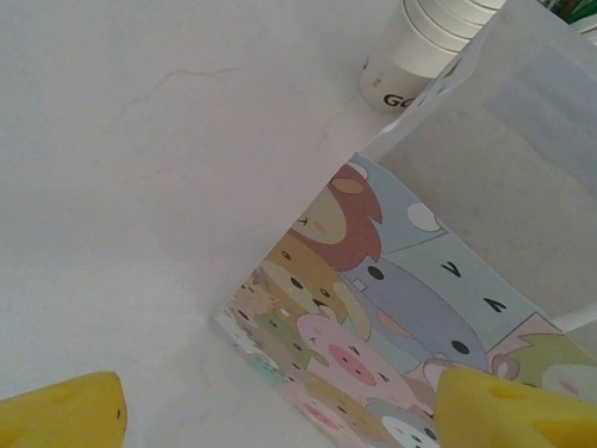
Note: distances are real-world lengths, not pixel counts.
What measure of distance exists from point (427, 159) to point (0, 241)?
0.975 feet

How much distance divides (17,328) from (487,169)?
31.2 cm

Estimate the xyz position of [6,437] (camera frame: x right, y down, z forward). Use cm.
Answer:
(-4.5, 3.3, 6.9)

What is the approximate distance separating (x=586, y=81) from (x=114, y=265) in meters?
0.31

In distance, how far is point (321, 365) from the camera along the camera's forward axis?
0.25 metres

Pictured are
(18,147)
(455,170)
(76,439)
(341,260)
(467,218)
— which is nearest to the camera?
(76,439)

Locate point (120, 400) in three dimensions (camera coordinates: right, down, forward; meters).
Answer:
(-0.035, 0.035, 0.091)

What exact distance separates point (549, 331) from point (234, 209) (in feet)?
0.99

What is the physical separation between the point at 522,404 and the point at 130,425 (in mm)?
302

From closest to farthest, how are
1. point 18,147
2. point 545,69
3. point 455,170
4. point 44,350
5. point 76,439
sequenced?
1. point 76,439
2. point 545,69
3. point 455,170
4. point 44,350
5. point 18,147

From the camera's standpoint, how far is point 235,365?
1.161 feet

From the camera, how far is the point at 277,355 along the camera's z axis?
292 millimetres

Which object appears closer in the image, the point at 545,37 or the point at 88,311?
the point at 545,37

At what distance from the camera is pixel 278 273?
0.21 m

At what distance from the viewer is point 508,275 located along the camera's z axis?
0.915ft

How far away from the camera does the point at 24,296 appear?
1.046 ft

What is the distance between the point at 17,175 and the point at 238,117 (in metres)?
0.19

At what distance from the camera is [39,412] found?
0.234 feet

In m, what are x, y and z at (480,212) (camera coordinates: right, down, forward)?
(0.099, -0.006, 0.261)

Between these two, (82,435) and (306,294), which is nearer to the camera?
(82,435)

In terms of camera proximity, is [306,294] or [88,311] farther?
[88,311]

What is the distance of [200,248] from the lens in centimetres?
37.7

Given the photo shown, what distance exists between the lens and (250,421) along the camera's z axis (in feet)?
1.12
